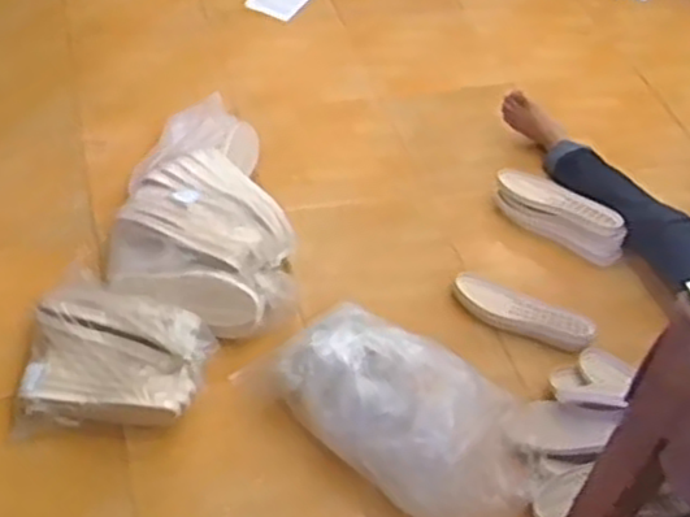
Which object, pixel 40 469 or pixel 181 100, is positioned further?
pixel 181 100

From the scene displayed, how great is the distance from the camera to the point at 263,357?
65.89 inches

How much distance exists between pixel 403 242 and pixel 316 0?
39.03 inches

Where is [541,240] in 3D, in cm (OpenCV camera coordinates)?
(45.8, -4.1, 210.3)

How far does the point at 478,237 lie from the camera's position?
6.939ft

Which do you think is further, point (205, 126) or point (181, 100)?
point (181, 100)

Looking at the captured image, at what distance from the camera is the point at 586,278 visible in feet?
6.810

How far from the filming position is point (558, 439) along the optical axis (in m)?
1.605

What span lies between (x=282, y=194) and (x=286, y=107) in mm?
263

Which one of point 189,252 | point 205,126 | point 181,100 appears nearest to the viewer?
point 189,252

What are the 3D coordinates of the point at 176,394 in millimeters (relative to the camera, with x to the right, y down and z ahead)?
(-297, 239, 1552)

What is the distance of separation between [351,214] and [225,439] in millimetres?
615

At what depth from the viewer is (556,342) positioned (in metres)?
1.846

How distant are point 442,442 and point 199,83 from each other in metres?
1.208

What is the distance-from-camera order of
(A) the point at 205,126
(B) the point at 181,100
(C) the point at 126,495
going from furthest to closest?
(B) the point at 181,100
(A) the point at 205,126
(C) the point at 126,495

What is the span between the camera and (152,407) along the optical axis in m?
1.510

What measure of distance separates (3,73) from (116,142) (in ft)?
1.020

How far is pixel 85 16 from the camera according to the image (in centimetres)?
224.7

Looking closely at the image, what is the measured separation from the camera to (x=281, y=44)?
2.436 metres

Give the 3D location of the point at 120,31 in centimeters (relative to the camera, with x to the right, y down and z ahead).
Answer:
(-59.4, -59.9, 232.6)

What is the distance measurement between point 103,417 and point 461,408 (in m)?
0.623

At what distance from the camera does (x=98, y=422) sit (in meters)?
1.546

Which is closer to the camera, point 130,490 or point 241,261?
point 130,490
